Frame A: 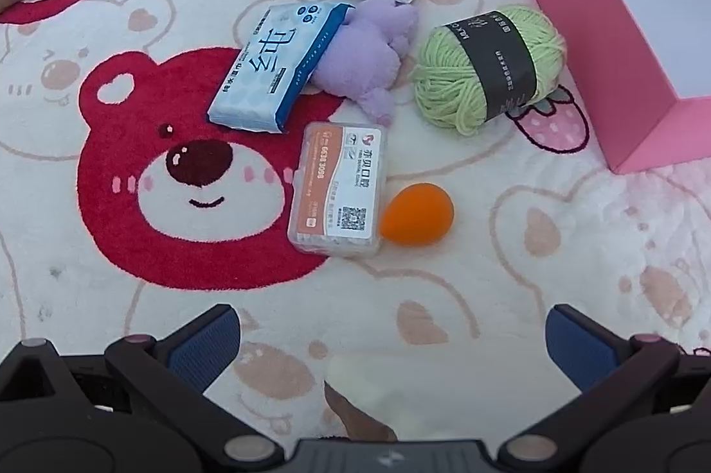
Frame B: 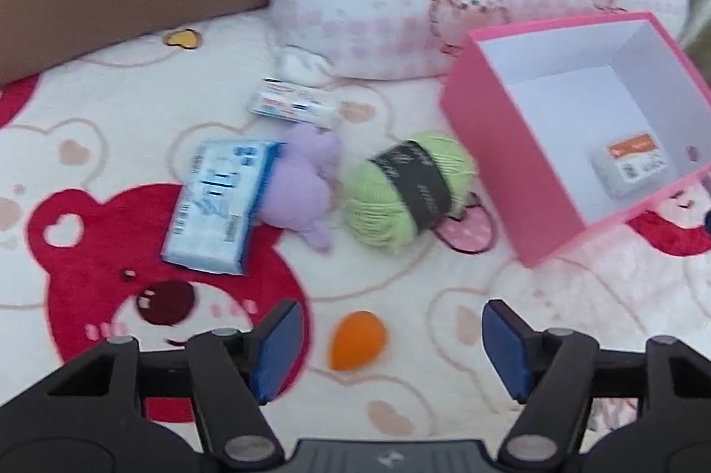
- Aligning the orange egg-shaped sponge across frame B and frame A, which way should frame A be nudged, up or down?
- down
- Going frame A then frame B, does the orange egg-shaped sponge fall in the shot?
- yes
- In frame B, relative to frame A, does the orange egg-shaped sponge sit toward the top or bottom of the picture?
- bottom
